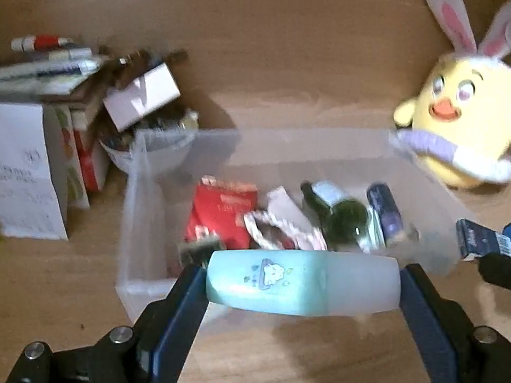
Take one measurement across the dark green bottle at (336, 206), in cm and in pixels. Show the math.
True size: about 6.3 cm
Opposite edges: (322, 180), (356, 241)
Size in pixels = sqrt((356 - 322)^2 + (241 - 180)^2) = 70 px
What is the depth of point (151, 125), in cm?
29.9
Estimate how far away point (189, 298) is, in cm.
9.3
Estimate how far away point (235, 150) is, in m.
0.298
